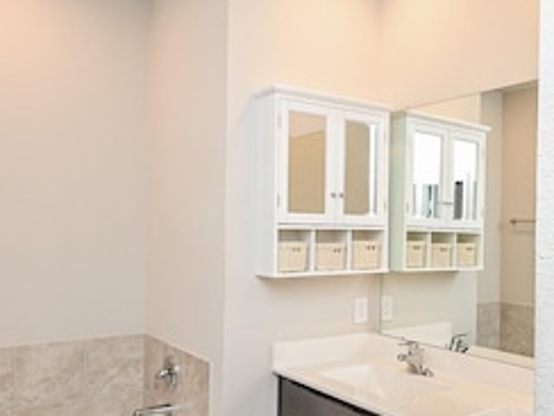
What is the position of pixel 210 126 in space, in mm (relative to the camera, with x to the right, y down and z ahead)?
(-250, -337, 2534)

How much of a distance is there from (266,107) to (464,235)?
0.95 meters

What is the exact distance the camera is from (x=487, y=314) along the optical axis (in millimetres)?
2092

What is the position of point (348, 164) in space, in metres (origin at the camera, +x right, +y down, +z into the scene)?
(0.33, -0.18, 2.49)

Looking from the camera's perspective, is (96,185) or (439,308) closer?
(439,308)

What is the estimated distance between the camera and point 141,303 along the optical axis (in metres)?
3.20

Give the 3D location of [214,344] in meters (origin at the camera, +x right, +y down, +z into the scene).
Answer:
(-0.23, 0.56, 2.41)

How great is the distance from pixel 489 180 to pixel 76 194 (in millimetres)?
2019

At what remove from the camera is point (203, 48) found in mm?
2628

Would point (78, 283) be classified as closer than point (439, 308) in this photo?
No

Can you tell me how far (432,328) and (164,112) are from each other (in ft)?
5.49

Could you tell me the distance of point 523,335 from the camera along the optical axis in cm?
194

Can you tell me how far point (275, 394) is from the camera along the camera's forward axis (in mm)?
2435

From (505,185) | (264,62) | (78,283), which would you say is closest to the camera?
(505,185)

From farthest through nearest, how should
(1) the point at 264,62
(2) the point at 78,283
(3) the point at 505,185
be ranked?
(2) the point at 78,283 > (1) the point at 264,62 > (3) the point at 505,185

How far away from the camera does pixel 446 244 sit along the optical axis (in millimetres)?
2333

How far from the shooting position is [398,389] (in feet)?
7.39

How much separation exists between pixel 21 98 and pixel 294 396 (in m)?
1.89

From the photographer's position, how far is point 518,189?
200cm

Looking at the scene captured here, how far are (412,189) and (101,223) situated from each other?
1607mm

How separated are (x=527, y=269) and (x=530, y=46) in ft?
2.65

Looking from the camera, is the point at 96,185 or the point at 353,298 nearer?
the point at 353,298

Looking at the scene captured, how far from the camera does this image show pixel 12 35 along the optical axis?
2.98 metres
